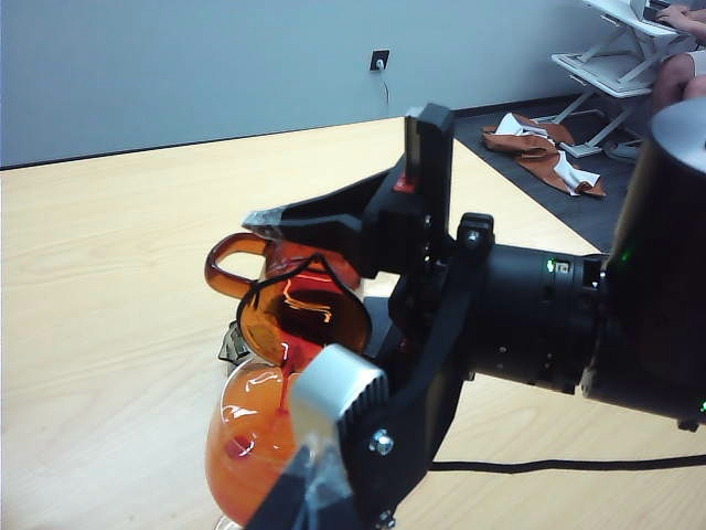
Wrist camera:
the surface at 60,207 vs the surface at 438,96 closest: surface at 60,207
shallower of the cup at 297,309 and the surface at 18,507: cup at 297,309
the surface at 559,33 depth value (millimetres): 3022
depth of the surface at 488,189 (millimetres): 846
viewer distance to the surface at 215,120 (millimetres): 2093
depth of the surface at 450,509 (millimetres): 434
